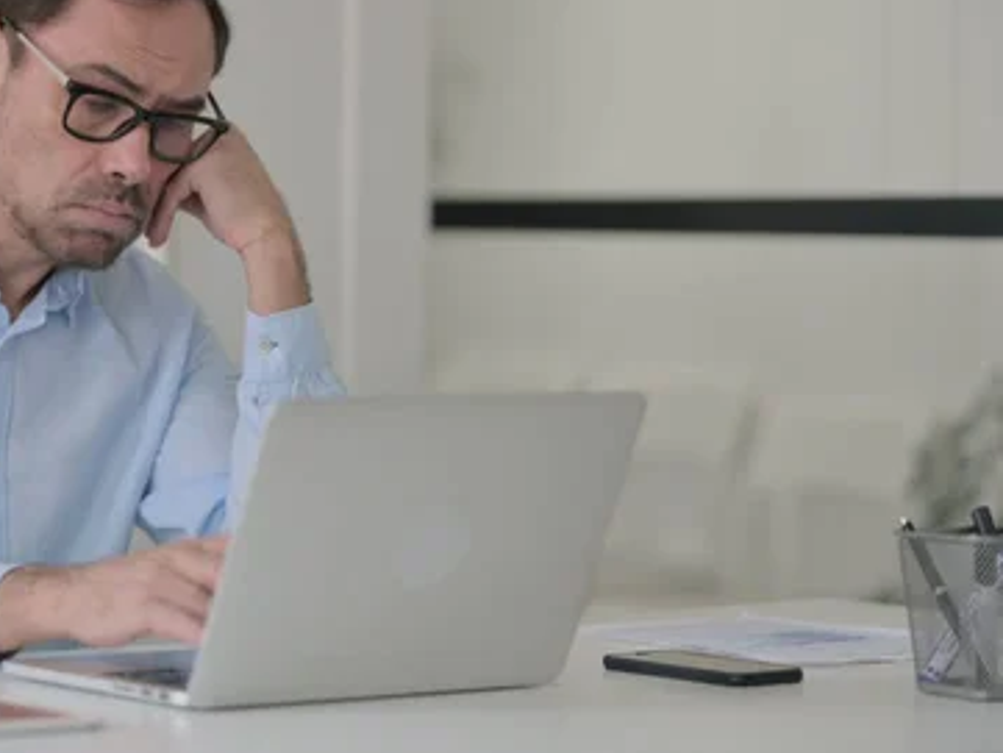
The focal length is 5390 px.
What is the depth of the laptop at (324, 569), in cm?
329.8
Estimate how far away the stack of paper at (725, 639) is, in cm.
368.4
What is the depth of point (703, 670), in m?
3.456
